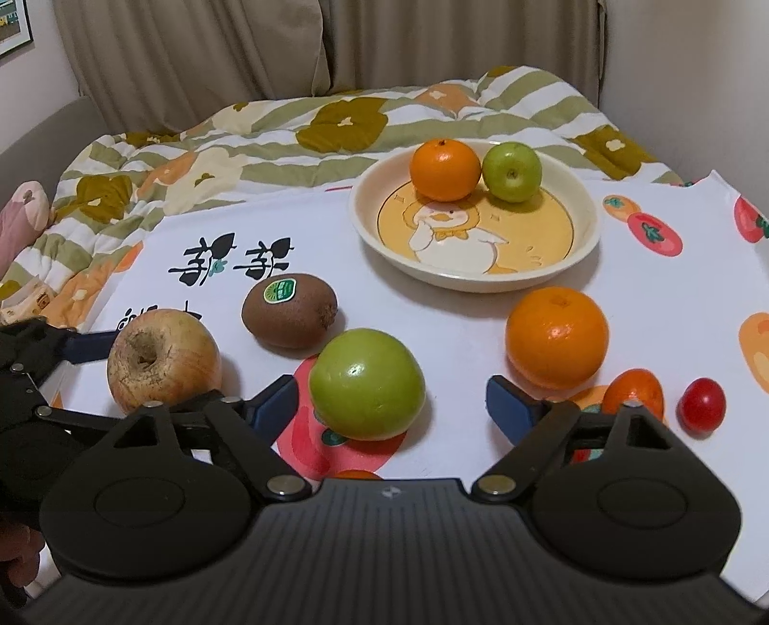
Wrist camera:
Q1. Suppose the orange at x=556, y=332 stays put and the green apple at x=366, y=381 is blown away from it. Would the green apple drift to the right in the photo?
A1. no

Q2. To slide the green apple horizontally in the image until it touches the orange at x=556, y=332, which way does the green apple move, right or left?
A2. right

